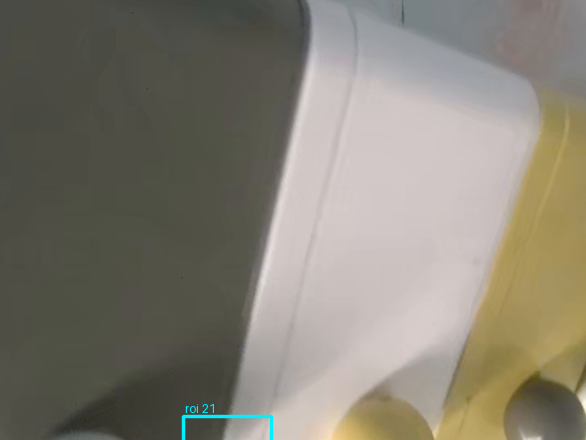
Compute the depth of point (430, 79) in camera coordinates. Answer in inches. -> Maybe 5.1 inches.
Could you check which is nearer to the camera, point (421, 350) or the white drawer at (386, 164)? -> Going with the white drawer at (386, 164).
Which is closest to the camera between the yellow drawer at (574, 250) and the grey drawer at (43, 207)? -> The grey drawer is closer.
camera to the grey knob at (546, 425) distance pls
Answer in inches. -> Maybe 6.7 inches.
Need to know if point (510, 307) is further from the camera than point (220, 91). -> yes
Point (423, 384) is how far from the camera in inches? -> Approximately 6.4 inches.
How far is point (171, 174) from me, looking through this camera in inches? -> 4.5 inches, roughly.
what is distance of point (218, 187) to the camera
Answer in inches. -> Around 4.7 inches.
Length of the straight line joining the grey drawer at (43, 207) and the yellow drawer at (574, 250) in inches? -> 5.8 inches or so.
